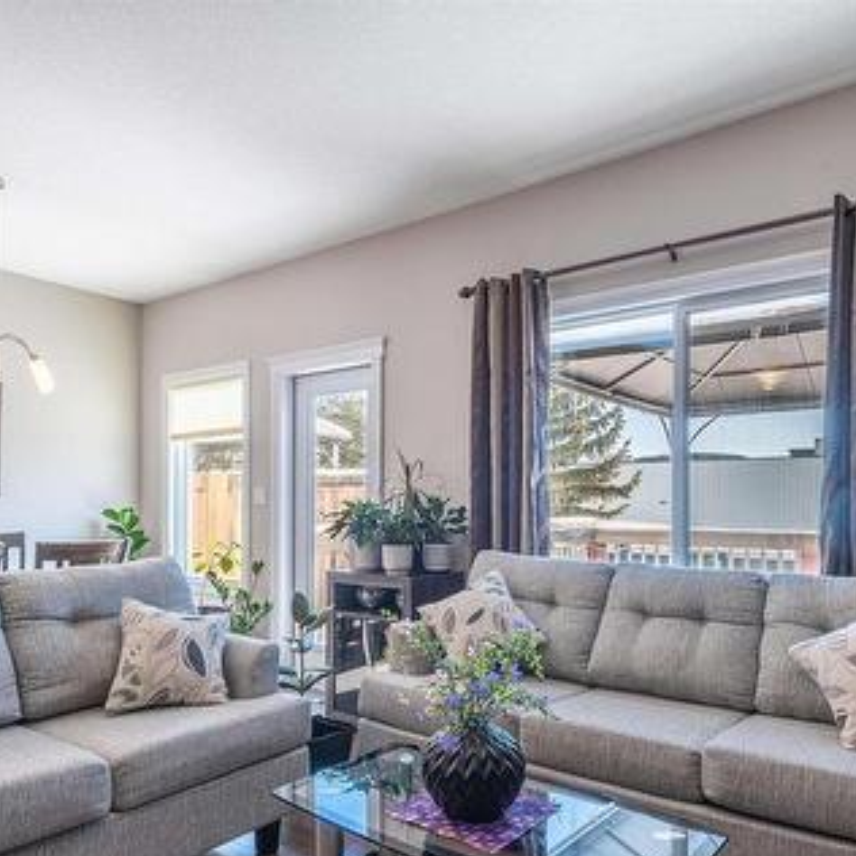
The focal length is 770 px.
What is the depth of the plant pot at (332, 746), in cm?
325.2
